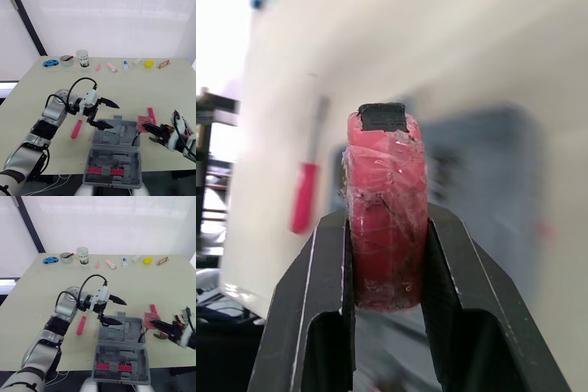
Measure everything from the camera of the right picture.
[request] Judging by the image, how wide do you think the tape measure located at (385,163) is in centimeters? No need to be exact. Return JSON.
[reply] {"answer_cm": 2}
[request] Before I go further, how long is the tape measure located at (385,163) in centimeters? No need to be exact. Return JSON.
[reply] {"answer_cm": 5}
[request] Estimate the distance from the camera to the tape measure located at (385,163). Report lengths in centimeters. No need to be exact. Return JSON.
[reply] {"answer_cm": 7}
